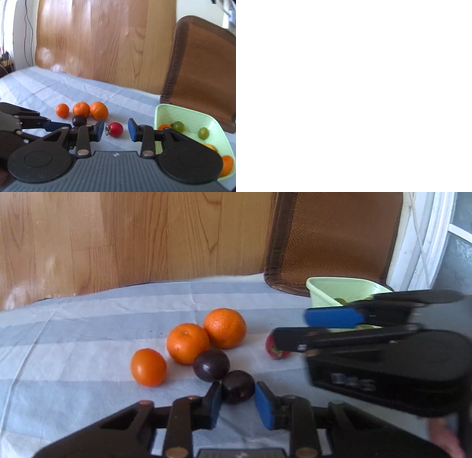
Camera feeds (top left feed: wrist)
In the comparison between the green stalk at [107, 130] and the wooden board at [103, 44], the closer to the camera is the green stalk.
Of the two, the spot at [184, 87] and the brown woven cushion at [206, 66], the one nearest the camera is the brown woven cushion at [206, 66].
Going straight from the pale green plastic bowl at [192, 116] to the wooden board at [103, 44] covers 368 mm.
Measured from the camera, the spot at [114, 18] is 320 mm away.
